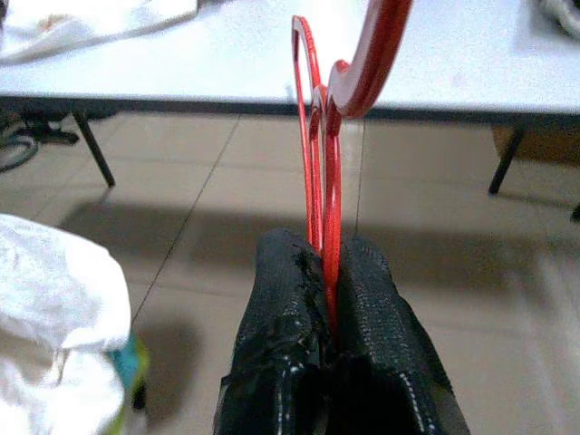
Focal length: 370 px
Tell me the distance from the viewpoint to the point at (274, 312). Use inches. Roughly 2.4 inches.
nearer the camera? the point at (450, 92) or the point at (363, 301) The point at (363, 301).
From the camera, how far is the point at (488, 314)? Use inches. Roughly 36.7 inches.
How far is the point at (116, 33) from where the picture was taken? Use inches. Roughly 16.4 inches.
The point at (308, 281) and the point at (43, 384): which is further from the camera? The point at (43, 384).
